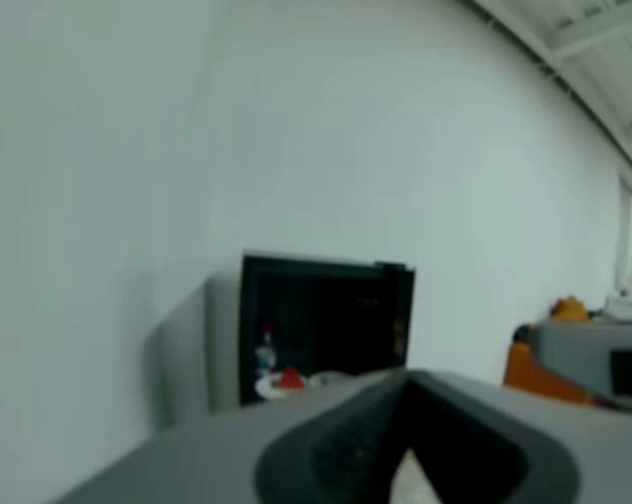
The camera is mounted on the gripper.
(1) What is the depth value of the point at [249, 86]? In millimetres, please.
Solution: 916 millimetres
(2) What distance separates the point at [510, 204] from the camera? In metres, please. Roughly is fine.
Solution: 1.27 metres
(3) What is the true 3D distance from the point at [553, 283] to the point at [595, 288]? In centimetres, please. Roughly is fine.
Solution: 102 centimetres
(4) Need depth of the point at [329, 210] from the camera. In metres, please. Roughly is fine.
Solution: 1.02 metres
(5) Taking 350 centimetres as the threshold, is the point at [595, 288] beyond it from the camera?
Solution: No
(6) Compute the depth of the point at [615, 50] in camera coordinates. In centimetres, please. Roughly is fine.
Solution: 87 centimetres
